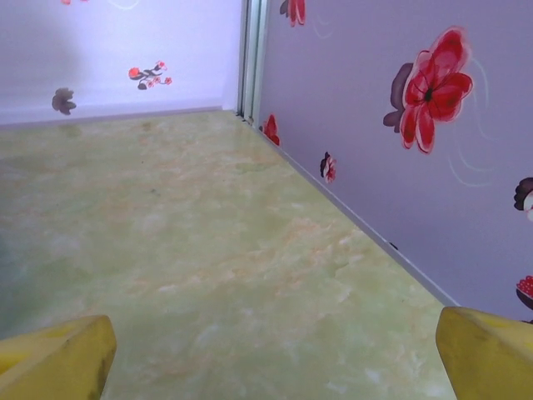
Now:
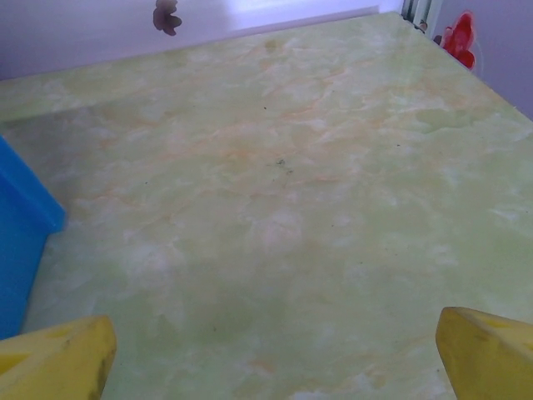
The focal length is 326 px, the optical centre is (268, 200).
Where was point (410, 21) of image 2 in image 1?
[242, 116]
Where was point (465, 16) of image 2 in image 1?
[271, 115]
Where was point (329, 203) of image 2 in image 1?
[182, 209]
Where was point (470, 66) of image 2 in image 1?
[278, 143]
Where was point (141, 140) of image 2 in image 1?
[50, 180]
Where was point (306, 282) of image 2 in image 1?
[167, 244]
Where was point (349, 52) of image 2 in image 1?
[199, 132]
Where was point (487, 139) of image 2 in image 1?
[271, 177]
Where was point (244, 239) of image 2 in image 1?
[130, 228]
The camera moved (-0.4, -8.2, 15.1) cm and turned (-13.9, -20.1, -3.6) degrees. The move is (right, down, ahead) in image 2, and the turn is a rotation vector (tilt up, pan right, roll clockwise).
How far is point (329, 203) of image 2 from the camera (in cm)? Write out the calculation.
Match in image 1: (182, 209)
Lens distortion: small
Without the rotation = (182, 209) rotated by (13.9, 20.1, 3.6) degrees = (300, 127)
Disparity in y = 127 − 203 = -76 px
Pixels from centre = 127 − 200 = -73 px
Depth = (focal length × move down − pixels from centre × move ahead) ÷ disparity = (326 × (-8.2) − (-73) × 15.1) ÷ (-76) = (-2673.2 − (-1102.3)) ÷ (-76) = -1570.9 ÷ (-76) = 20.7 cm
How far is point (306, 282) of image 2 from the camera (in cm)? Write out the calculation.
Match in image 1: (167, 244)
Lens distortion: small
Without the rotation = (167, 244) rotated by (13.9, 20.1, 3.6) degrees = (285, 161)
Disparity in y = 161 − 282 = -121 px
Pixels from centre = 161 − 200 = -39 px
Depth = (focal length × move down − pixels from centre × move ahead) ÷ disparity = (326 × (-8.2) − (-39) × 15.1) ÷ (-121) = (-2673.2 − (-588.9)) ÷ (-121) = -2084.3 ÷ (-121) = 17.2 cm
